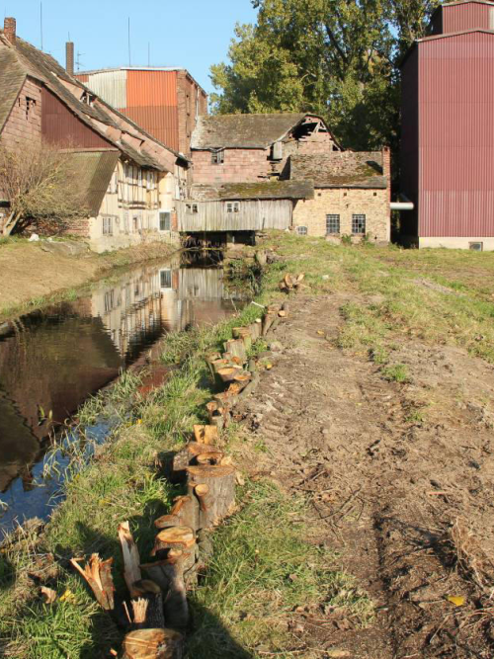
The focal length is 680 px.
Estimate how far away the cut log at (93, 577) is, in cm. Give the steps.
Endpoints: (74, 558), (111, 611)
True span ≈ 39.8 cm
Span in pixels = √((111 − 74)² + (611 − 558)²) = 65 px
Distance = focal length × true span / span in pixels = 680 × 39.8 / 65 = 416.4 cm
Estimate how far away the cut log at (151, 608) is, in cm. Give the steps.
Endpoints: (144, 579), (150, 628)
True span ≈ 28.5 cm
Span in pixels = √((150 − 144)² + (628 − 579)²) = 49 px
Distance = focal length × true span / span in pixels = 680 × 28.5 / 49 = 395.5 cm
